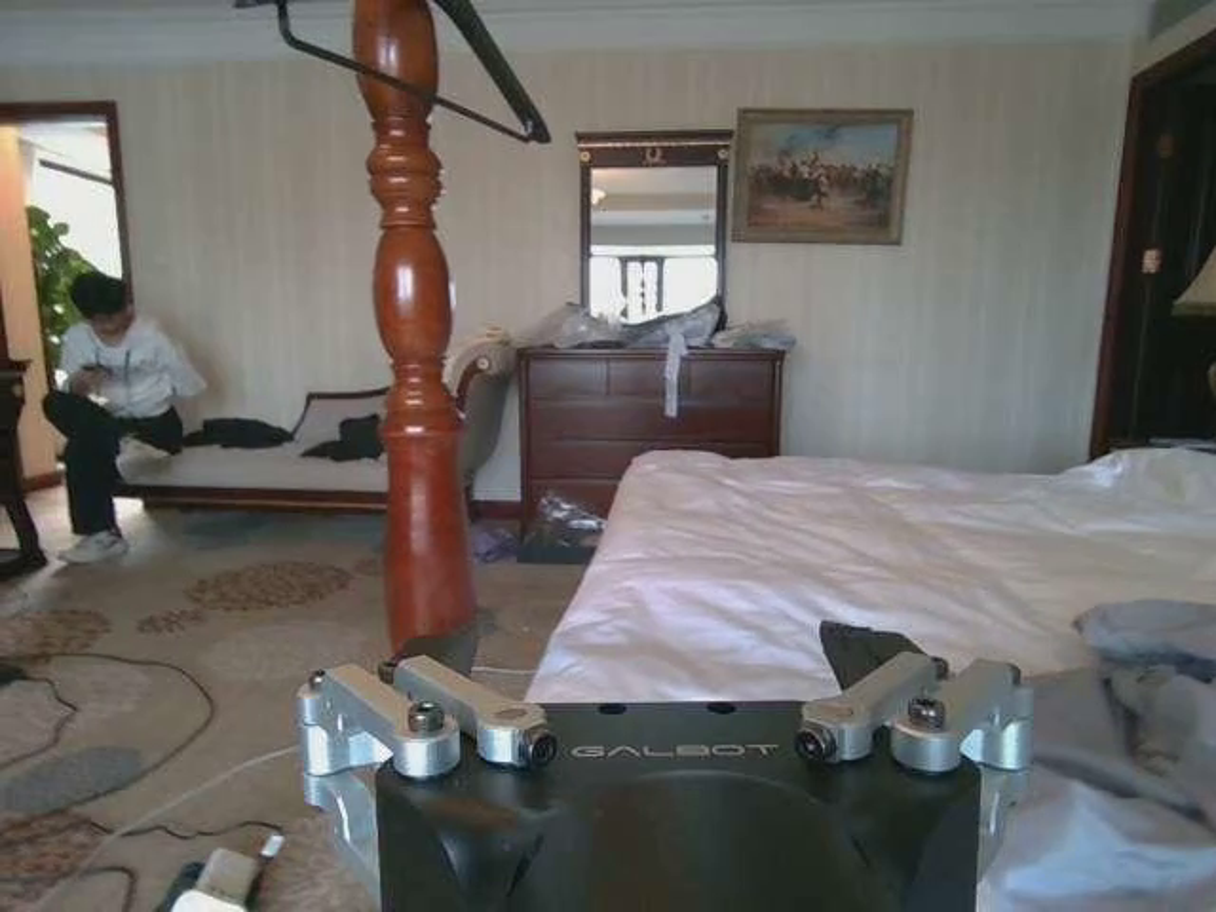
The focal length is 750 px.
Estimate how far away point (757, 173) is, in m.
3.60
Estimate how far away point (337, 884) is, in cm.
125.7
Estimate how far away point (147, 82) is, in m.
3.77
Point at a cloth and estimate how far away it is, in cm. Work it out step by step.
Pixel: (149, 371)
Endpoints: (97, 396), (165, 332)
Size in the image = √((165 − 97)² + (396 − 332)²) = 93 px
True size ≈ 38.5 cm
Distance from the camera = focal length × true size / size in the image = 750 × 38.5 / 93 = 310.5 cm
